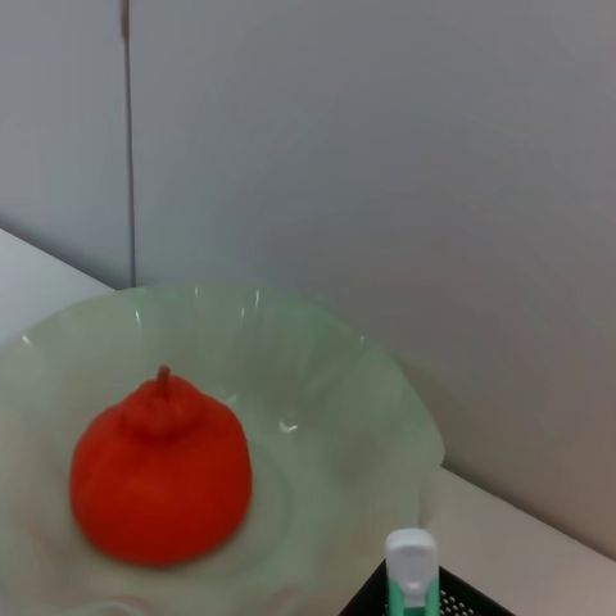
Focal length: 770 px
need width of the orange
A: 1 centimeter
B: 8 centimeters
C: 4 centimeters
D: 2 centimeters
B
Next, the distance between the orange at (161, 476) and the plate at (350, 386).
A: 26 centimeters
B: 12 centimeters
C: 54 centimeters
B
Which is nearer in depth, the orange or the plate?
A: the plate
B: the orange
B
